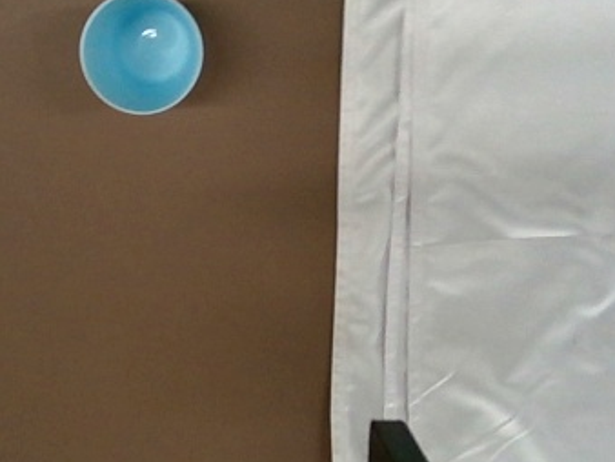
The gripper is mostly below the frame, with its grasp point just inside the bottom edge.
My fingers reach the blue cup at <142, 53> once I move 0.038 meters left, 0.127 meters up and 0.362 meters forward.
